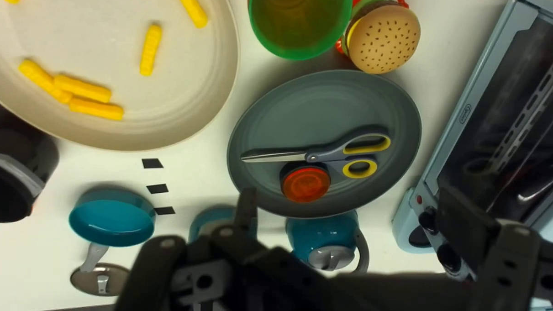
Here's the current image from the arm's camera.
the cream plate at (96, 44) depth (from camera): 34 centimetres.
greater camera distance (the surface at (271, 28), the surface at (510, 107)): The surface at (510, 107).
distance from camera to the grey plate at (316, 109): 41 centimetres.
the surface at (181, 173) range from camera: 47 centimetres.
